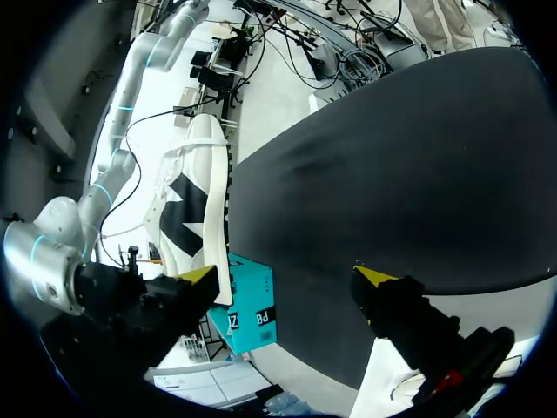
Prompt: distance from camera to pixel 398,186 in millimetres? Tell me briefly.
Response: I'd estimate 259 mm.

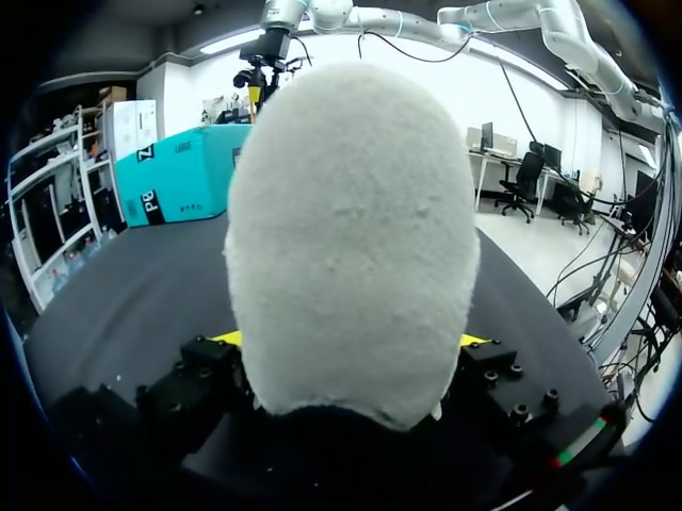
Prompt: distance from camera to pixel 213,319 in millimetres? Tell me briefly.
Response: I'd estimate 140 mm.

